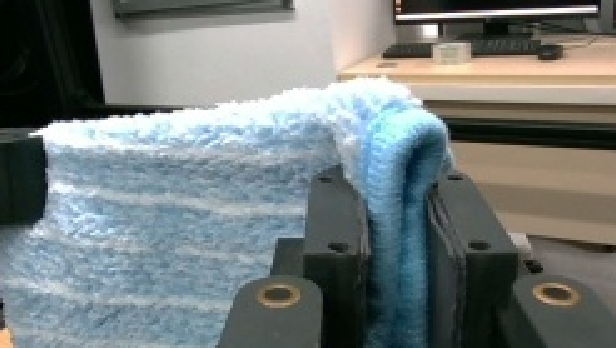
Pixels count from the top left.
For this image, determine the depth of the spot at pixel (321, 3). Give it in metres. 1.38
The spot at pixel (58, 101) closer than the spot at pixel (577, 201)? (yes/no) no
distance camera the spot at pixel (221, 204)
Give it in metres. 0.13
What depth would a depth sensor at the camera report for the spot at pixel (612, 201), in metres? 1.23
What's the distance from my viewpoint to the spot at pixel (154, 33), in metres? 1.69
